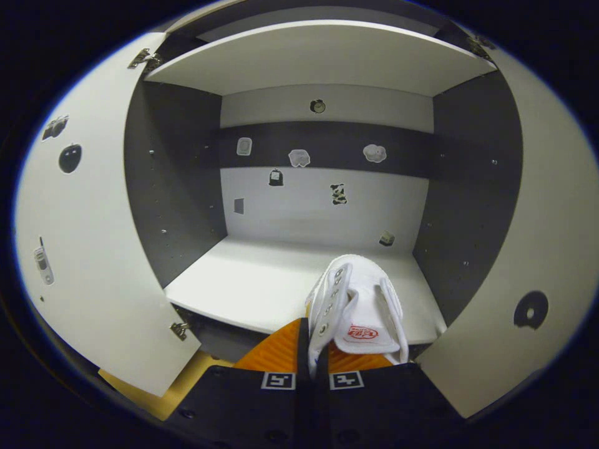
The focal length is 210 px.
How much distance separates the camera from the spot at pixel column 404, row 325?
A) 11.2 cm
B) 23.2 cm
B)
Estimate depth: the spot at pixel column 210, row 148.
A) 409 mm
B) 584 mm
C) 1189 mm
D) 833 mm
A)
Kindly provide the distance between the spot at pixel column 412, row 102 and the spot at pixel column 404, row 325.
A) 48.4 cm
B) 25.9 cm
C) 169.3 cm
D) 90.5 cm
A)
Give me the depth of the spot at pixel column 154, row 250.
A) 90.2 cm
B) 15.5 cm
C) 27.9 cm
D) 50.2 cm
C)
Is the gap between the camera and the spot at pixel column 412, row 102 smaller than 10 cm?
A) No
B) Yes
A)
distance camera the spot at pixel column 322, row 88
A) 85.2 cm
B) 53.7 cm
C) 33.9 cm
C)
